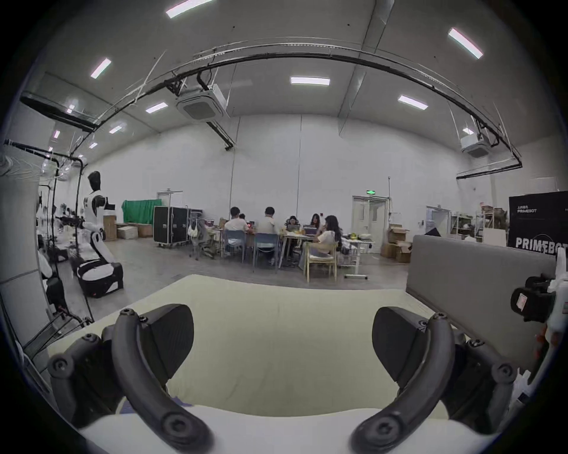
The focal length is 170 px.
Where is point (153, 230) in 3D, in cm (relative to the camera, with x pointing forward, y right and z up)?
(439.4, -421.5, -10.0)

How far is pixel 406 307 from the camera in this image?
90.4 cm

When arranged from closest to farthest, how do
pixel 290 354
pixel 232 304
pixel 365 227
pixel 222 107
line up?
pixel 290 354 → pixel 232 304 → pixel 222 107 → pixel 365 227

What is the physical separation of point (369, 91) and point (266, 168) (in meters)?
4.771

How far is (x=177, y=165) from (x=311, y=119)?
20.852 feet

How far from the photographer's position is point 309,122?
597.2cm

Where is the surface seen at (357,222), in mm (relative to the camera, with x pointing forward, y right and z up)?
(6144, 2838, 224)

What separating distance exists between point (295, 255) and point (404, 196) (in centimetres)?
519.0

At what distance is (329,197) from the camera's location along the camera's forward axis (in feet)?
19.840

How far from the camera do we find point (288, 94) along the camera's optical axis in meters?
4.769

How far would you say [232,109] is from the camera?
561.4 centimetres

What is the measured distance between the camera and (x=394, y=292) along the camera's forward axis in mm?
1207

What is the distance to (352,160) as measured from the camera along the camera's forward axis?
5909 millimetres

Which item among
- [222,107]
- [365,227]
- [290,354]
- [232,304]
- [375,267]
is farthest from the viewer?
[365,227]

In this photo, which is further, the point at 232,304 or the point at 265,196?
the point at 265,196

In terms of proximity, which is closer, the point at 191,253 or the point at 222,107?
the point at 222,107

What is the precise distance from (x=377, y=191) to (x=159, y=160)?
1025.9 cm

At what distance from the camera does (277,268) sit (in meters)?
3.543

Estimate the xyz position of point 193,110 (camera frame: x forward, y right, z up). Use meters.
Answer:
(2.696, -1.954, 2.515)

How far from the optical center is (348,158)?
5916 millimetres

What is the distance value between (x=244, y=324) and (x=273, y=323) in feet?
0.525

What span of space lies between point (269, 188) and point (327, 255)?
4.001m

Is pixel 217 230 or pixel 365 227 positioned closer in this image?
pixel 217 230
